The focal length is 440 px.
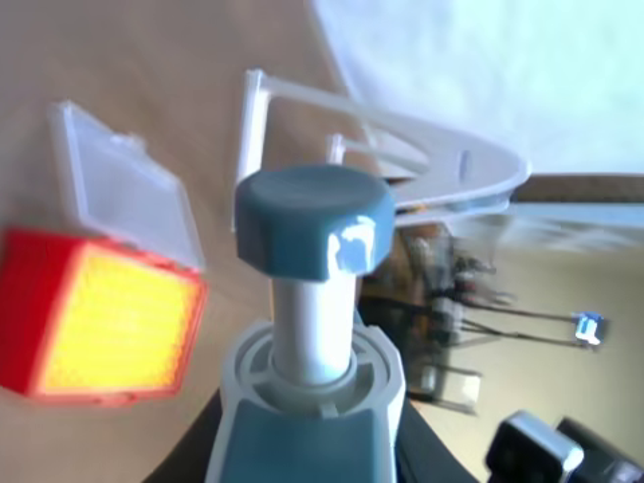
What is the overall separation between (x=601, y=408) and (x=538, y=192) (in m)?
2.88

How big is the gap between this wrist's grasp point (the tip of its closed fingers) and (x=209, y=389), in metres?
0.42

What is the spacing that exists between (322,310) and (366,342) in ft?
0.07

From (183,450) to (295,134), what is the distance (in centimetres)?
57.4

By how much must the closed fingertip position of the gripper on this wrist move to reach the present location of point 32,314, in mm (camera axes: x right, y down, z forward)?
(-148, 3, 124)

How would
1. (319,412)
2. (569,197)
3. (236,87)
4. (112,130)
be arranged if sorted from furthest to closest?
(569,197) > (236,87) > (112,130) > (319,412)

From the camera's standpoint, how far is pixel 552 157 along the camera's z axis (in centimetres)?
94.4

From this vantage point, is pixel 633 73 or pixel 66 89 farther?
pixel 633 73

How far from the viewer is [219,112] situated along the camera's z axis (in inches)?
16.95

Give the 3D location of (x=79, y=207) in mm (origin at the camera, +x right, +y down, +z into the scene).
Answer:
(-165, -23, 286)

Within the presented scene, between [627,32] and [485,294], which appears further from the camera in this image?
[485,294]

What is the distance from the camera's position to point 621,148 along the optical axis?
0.89 metres

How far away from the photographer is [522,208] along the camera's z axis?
1.42 metres

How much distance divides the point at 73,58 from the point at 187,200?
0.16 meters

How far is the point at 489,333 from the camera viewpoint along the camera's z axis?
3.57 metres

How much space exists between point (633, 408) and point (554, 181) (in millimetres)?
3037

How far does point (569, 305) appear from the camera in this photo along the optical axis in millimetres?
3552

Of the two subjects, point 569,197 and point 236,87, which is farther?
point 569,197

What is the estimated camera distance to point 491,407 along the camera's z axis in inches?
132.16

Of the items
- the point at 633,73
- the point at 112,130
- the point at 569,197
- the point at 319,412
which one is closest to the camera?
the point at 319,412

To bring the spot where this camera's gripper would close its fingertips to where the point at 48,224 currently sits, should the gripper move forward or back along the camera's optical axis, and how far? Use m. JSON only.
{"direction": "forward", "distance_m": 0.169}

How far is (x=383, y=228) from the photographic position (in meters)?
0.06

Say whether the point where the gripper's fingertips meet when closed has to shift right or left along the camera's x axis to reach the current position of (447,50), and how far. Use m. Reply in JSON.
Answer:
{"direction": "right", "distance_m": 0.186}

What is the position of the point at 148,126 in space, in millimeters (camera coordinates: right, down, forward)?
(-140, -92, 340)

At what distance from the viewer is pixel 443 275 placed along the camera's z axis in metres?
3.07

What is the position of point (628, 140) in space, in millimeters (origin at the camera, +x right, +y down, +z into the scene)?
(576, -191, 853)

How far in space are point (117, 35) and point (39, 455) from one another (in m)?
0.29
